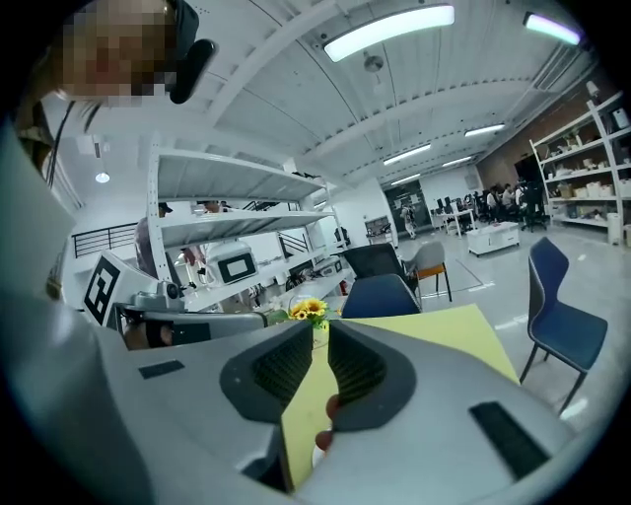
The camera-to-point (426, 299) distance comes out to 167 cm.
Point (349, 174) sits 445 cm from the camera.
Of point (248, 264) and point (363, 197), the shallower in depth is point (248, 264).
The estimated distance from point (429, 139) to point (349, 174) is 257 cm.
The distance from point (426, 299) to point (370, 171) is 435 cm.
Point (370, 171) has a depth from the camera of 453 cm.
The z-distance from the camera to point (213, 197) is 127 cm.
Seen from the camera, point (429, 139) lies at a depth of 291 cm.
